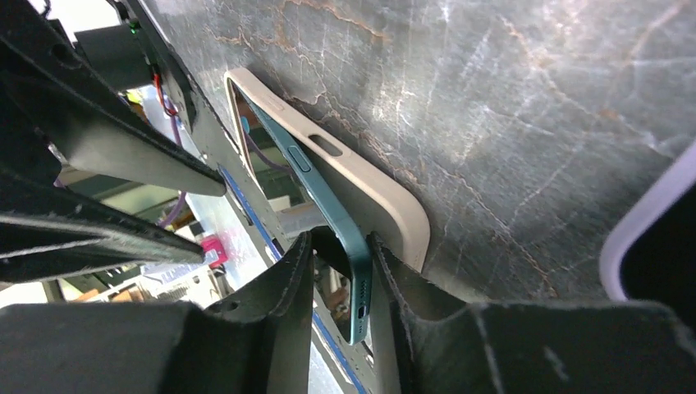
Estimate how far point x=380, y=346 lies from point x=218, y=193 in the physical scene. Answer: 11.8 cm.
Estimate how far point x=115, y=98 lies from point x=267, y=216 in the physical scene. Answer: 16.1 cm.
Estimate how far point x=546, y=98 lies from point x=341, y=132 in the physical scene. Answer: 8.3 cm.
What is the distance between the camera and point x=380, y=346? Answer: 9.7 cm.
Guess how far point x=115, y=98 is from the lens. Answer: 14.3 cm.
Tell me how far into the scene point x=546, y=98 sits, measured from the camera. Answer: 7.2 cm.
